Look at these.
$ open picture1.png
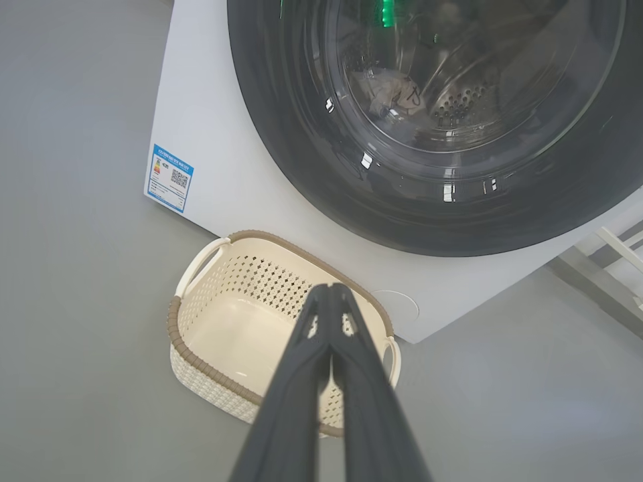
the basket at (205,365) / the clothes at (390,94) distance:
37.1 cm
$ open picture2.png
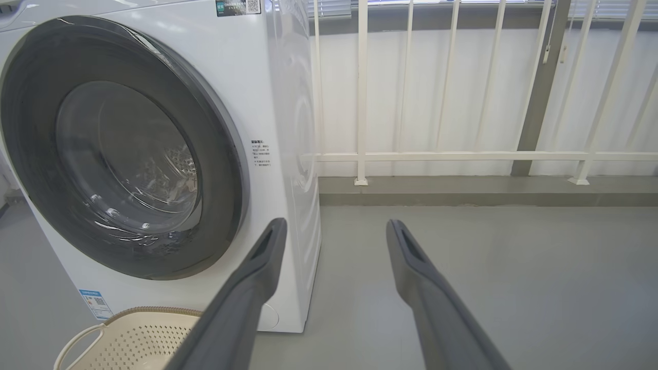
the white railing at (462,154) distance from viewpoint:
114.6 cm
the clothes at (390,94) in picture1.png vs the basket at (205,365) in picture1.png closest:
The basket
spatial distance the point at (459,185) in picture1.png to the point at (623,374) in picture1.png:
116.7 cm
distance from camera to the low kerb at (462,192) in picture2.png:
110.3 cm
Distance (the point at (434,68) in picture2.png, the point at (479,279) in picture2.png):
85.8 cm
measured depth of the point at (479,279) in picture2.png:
71.8 cm
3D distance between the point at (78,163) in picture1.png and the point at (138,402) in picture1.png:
41.7 cm
